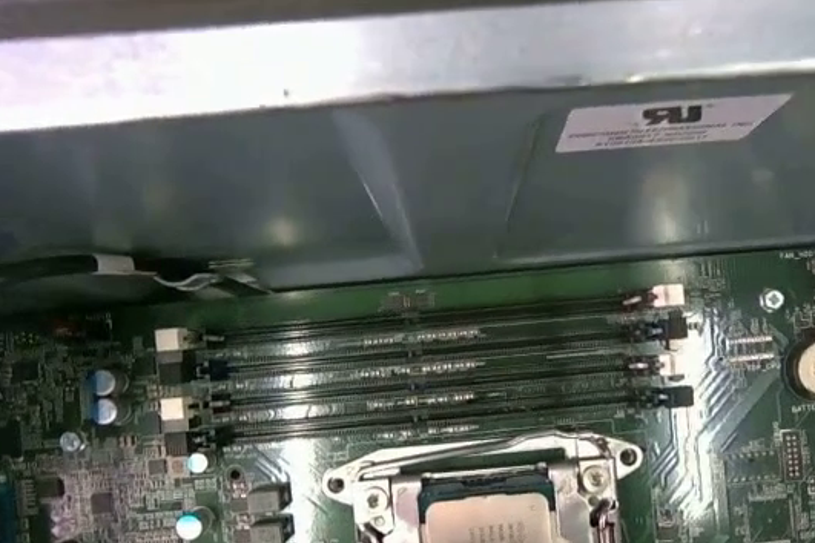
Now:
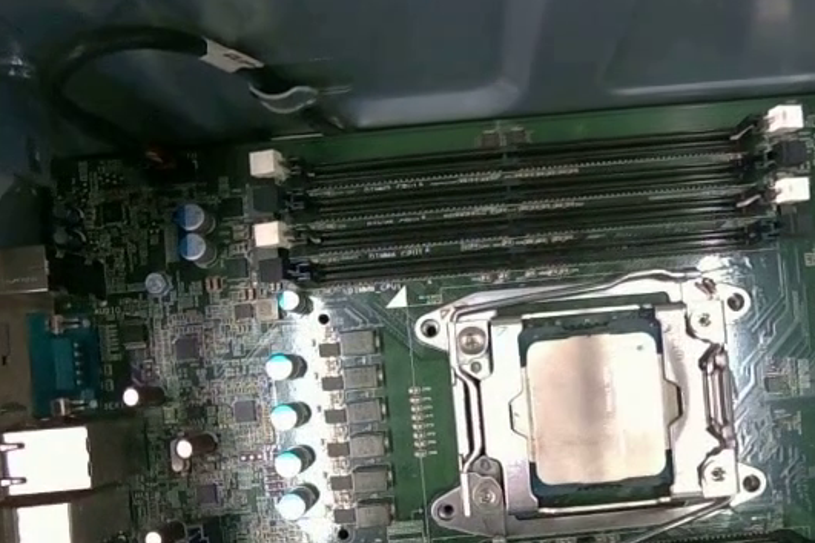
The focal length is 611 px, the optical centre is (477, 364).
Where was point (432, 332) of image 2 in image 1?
[338, 486]
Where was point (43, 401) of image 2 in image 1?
out of view
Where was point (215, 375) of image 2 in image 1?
[130, 528]
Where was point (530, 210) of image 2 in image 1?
[432, 372]
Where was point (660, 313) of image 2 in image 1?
[554, 473]
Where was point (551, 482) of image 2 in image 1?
out of view
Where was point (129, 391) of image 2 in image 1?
out of view
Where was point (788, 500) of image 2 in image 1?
out of view
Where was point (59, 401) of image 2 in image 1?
out of view
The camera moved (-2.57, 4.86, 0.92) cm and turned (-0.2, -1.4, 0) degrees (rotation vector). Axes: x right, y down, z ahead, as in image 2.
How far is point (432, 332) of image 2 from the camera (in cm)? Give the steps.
In image 1: (338, 486)
Lens distortion: small
With the camera's turn undone = (338, 486) rotated by (0.2, 1.4, 0) degrees = (354, 483)
Shift in y = 483 − 332 = 151 px
Pixels from centre = 483 − 364 = 119 px
Depth = (focal length × move down − pixels from centre × move ahead) ÷ shift = (611 × 4.86 − 119 × 0.92) ÷ 151 = (2969.46 − 109.48) ÷ 151 = 2859.98 ÷ 151 = 18.9 cm
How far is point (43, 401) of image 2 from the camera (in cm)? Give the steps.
In image 1: out of view, so can't triangulate
Depth ≈ 17.7 cm
